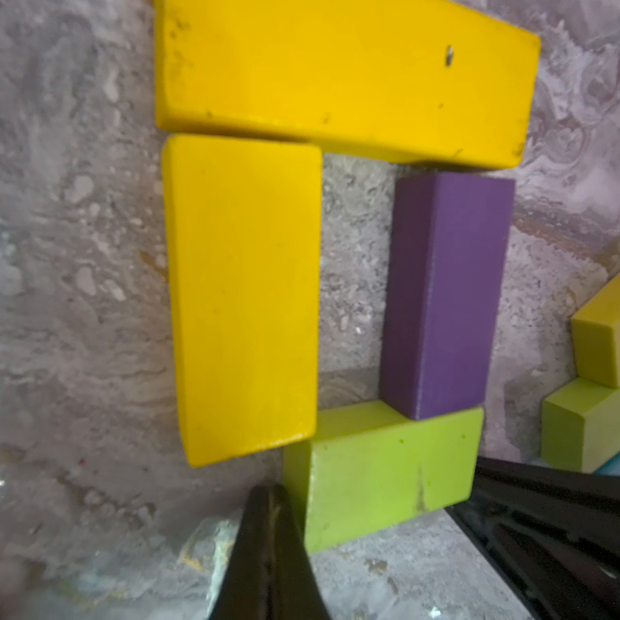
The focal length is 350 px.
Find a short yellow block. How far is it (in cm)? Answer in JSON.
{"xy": [243, 188], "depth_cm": 6.5}
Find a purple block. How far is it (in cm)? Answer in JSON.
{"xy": [453, 212], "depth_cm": 8.5}
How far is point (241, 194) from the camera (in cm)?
6.5
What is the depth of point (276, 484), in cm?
9.9
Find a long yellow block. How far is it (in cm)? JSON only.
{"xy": [398, 80], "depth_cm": 7.2}
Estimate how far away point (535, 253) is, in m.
0.12
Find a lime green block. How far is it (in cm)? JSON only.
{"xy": [381, 468], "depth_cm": 9.2}
